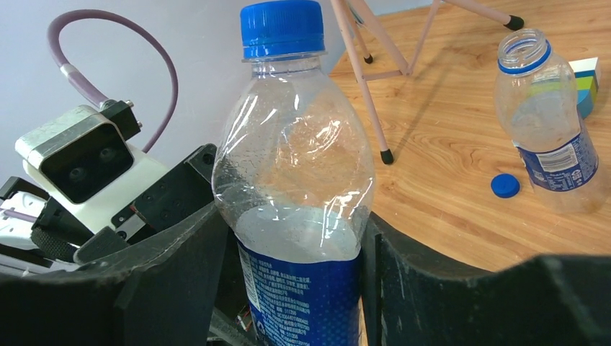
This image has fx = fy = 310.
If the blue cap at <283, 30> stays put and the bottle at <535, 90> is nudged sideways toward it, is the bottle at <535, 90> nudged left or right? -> left
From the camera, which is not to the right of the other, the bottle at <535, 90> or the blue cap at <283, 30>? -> the blue cap
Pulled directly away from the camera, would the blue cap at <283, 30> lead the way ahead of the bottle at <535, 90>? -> no
